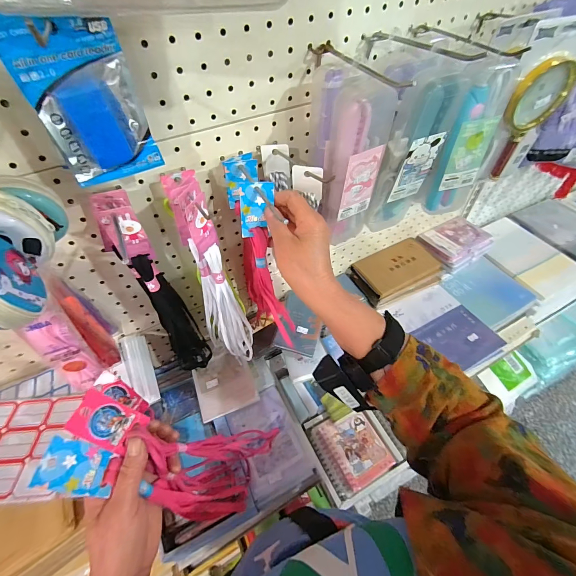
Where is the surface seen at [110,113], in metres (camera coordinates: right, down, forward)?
(-0.150, -0.148, 0.247)

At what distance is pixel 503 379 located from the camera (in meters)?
0.884

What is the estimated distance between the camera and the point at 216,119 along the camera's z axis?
33.7 cm

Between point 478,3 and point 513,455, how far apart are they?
539mm

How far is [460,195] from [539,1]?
12.46 inches

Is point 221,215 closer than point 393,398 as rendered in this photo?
No

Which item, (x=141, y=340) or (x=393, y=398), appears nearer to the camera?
(x=393, y=398)

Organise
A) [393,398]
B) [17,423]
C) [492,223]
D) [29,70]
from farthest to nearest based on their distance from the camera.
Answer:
[492,223], [17,423], [393,398], [29,70]

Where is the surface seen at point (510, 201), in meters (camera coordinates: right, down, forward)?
(0.645, -0.254, 0.886)

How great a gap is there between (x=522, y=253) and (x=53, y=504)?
3.619 ft

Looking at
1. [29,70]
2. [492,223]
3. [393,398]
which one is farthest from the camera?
[492,223]

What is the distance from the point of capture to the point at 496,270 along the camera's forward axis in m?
0.760

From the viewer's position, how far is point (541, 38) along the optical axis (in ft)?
1.129

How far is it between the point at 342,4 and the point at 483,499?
48.4 centimetres

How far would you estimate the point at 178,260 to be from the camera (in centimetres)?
45.3

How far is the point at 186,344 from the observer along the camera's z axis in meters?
0.523

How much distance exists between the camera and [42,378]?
44.8 centimetres

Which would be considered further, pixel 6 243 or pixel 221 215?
pixel 221 215

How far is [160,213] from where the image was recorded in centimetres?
38.5

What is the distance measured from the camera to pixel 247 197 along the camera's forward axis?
341 mm

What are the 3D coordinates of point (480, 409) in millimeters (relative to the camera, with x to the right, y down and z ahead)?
(189, 118, 312)

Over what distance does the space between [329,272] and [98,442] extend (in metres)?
0.284

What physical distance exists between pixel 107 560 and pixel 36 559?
15.5 cm
